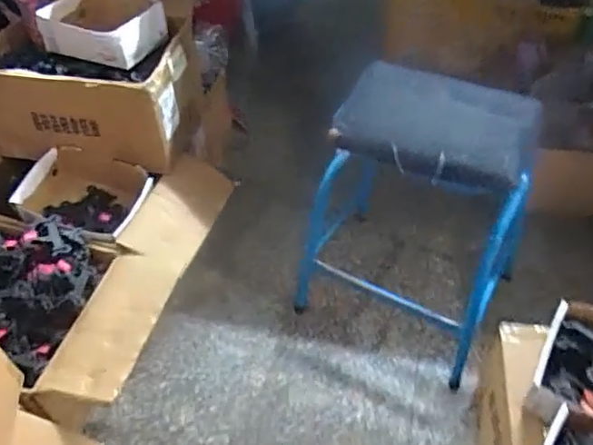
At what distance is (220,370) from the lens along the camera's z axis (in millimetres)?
1190

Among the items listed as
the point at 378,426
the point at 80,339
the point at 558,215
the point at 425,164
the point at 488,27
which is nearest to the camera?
the point at 425,164

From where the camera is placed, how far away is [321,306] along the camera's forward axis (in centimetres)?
127.6

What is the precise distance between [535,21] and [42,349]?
1.49m

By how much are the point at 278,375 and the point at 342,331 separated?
0.17 m

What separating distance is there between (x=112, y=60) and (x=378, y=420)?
91.7 cm

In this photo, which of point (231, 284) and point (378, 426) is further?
point (231, 284)

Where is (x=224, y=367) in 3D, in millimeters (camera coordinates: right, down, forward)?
(-150, 304, 1195)

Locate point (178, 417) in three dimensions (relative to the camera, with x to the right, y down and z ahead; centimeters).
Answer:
(-23.5, 38.7, 113.3)

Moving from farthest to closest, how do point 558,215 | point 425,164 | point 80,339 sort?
1. point 558,215
2. point 80,339
3. point 425,164

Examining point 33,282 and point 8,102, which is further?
point 8,102

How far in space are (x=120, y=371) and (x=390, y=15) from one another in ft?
4.69

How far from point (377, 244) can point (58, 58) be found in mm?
837

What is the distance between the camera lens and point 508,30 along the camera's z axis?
164.6 cm

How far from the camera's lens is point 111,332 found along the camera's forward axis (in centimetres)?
99.8

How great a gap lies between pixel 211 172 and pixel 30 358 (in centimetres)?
53.8

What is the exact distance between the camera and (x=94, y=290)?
107.0 cm

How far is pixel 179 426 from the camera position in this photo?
112.2 centimetres

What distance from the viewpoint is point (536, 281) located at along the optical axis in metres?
1.31

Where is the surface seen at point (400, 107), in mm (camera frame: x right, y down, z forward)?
(170, -189, 936)

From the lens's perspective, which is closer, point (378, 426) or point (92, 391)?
point (92, 391)

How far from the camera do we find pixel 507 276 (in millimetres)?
1250

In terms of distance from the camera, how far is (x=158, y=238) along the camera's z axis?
1.16 metres
